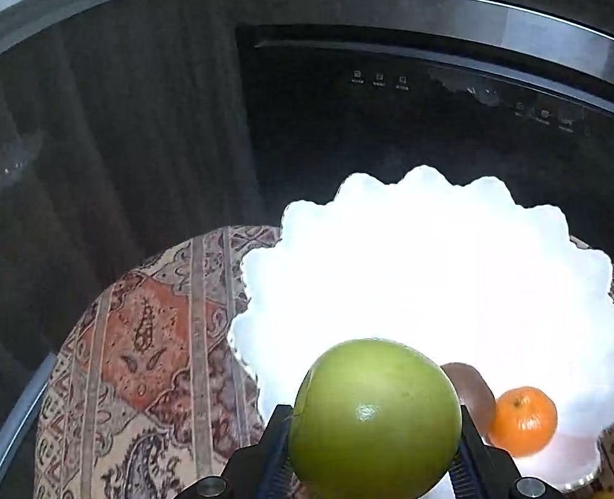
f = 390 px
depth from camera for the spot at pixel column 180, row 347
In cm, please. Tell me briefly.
31.1 centimeters, roughly.
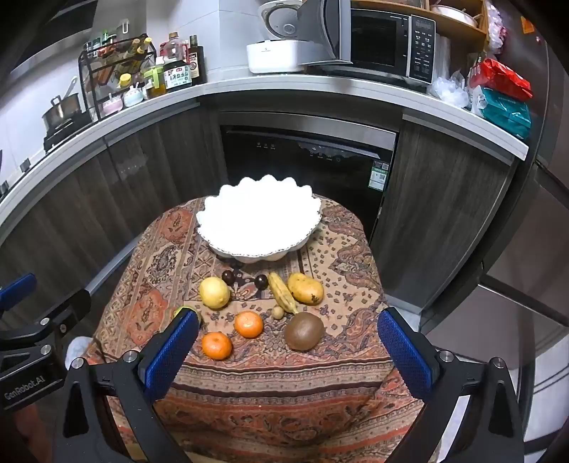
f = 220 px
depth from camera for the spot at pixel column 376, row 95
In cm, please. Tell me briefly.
38.3 centimeters, roughly.
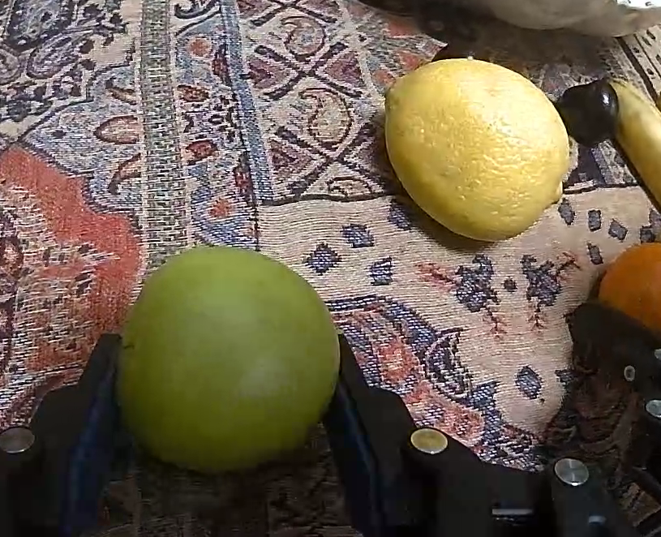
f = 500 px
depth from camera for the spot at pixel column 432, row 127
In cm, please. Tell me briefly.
13.9 centimeters, roughly.
